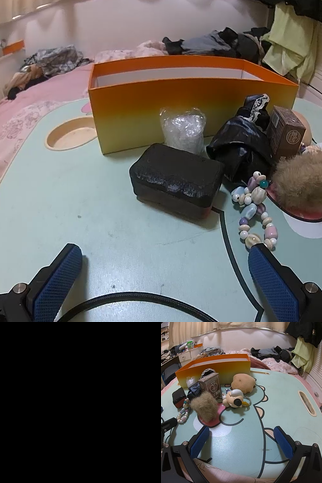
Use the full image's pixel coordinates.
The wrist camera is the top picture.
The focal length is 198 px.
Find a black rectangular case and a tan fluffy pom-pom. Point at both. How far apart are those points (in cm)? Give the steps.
Black rectangular case: pixel (177, 179), depth: about 11.9 cm
Tan fluffy pom-pom: pixel (305, 182), depth: about 11.6 cm
Offset in the image plane: about 9.3 cm
Depth offset = 11.9 - 11.6 = 0.3 cm
Straight-line distance = sqrt(offset in the image plane^2 + depth offset^2) = sqrt(9.3^2 + 0.3^2) = 9.3 cm
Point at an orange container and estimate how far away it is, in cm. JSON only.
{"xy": [139, 104], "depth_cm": 15.3}
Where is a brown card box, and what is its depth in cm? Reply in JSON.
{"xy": [286, 134], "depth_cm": 12.5}
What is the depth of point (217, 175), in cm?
12.2
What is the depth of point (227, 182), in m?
0.155
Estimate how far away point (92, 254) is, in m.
0.114
